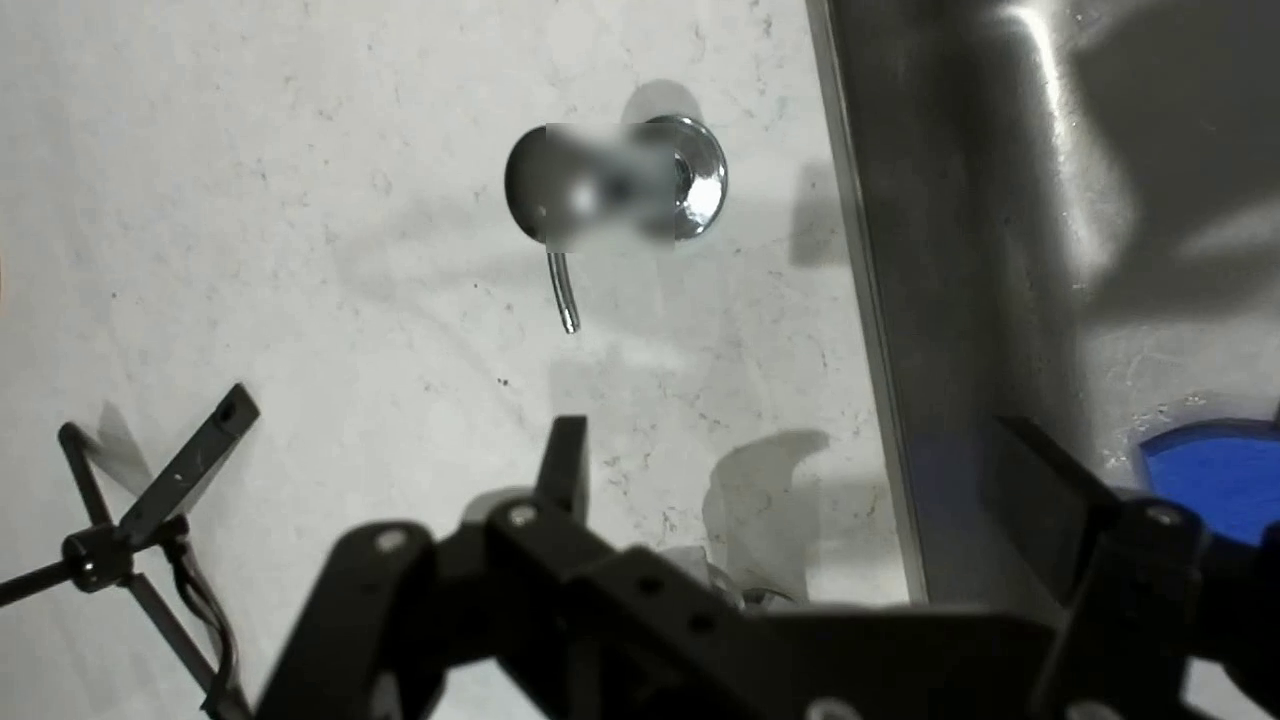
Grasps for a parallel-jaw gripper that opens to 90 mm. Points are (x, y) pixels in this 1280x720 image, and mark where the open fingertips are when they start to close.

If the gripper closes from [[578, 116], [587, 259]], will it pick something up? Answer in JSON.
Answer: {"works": true}

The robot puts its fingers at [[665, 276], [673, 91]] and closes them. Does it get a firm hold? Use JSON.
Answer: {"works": false, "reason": "slips"}

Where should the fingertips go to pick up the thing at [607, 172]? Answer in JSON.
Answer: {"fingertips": [[594, 99], [601, 273]]}

